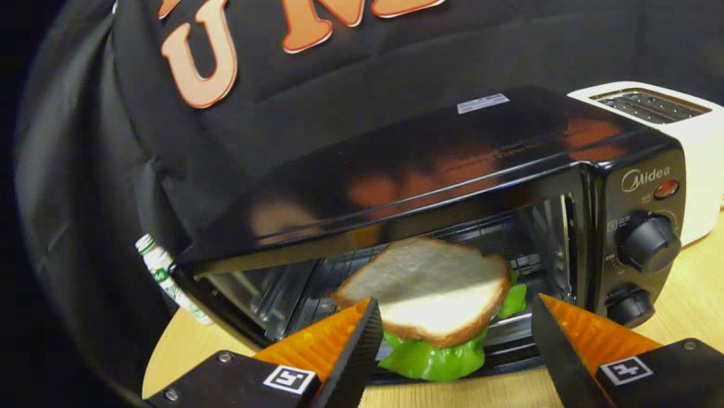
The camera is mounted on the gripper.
closest to lens, the point at (622, 195) or the point at (538, 39):
the point at (622, 195)
Distance (the point at (709, 142), the point at (617, 333)):
20.7 cm
depth at the point at (591, 240):
10.3 cm
